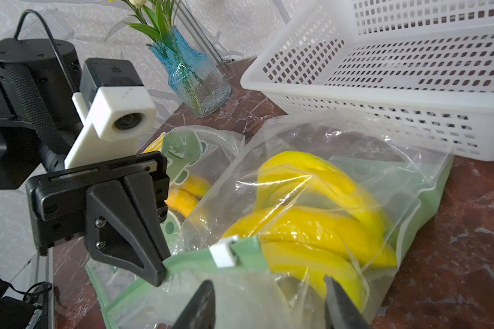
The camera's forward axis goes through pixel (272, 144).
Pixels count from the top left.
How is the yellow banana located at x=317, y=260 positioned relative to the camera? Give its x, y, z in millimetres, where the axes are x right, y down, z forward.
(37, 80, 190)
